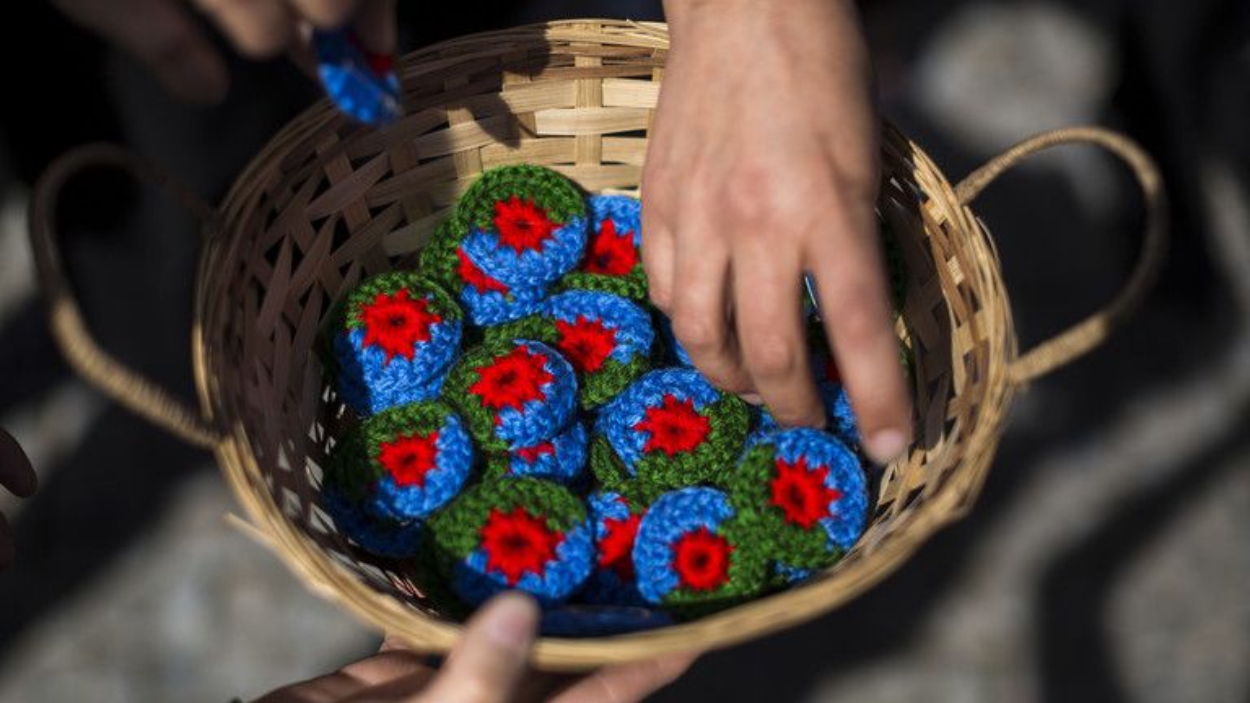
the crocheted flower brooch located at x=591, y=339 distance to camera (cm) = 56
measured distance the crocheted flower brooch located at x=591, y=339 to the blue crocheted disc located at x=516, y=541 (cm) = 8
camera proximity the spot at pixel x=1224, y=187 vs the blue crocheted disc located at x=516, y=541 = blue crocheted disc located at x=516, y=541
farther one between the spot at pixel x=235, y=573 and the spot at pixel x=440, y=357 = spot at pixel x=235, y=573
